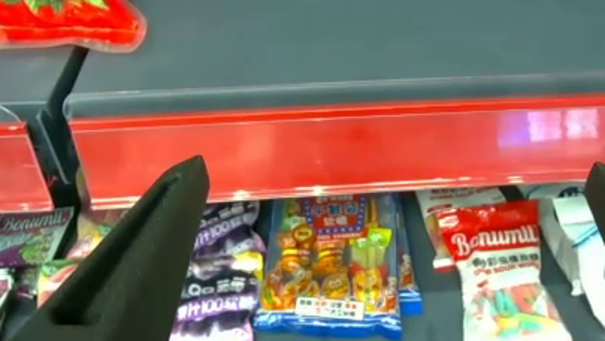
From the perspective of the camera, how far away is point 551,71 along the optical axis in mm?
211

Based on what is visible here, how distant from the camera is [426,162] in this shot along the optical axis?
0.712 feet

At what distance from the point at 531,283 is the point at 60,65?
0.34m

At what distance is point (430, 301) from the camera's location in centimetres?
37.7

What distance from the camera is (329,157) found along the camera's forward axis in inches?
8.59

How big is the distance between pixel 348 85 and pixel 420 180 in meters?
0.05

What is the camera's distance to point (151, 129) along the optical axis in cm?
21.5

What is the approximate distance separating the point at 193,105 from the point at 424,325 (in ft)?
0.78

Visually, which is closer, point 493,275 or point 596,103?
point 596,103

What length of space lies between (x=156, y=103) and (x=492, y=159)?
152 millimetres

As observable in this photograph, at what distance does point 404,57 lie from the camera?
22.6 centimetres

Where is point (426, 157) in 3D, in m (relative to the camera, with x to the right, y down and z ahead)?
(0.056, -0.006, 0.216)

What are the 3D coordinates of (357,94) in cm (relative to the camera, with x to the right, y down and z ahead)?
(2.5, -3.3, 21.6)

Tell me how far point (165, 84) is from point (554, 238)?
308 millimetres

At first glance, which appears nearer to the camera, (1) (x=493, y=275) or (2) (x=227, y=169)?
(2) (x=227, y=169)

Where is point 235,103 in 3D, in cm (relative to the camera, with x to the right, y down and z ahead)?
(-2.9, -2.9, 22.2)

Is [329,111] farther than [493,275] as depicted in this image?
No

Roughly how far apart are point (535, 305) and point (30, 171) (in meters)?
0.34

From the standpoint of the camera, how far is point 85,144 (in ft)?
0.72

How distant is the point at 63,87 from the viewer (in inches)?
9.33

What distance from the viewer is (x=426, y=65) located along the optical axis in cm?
22.1
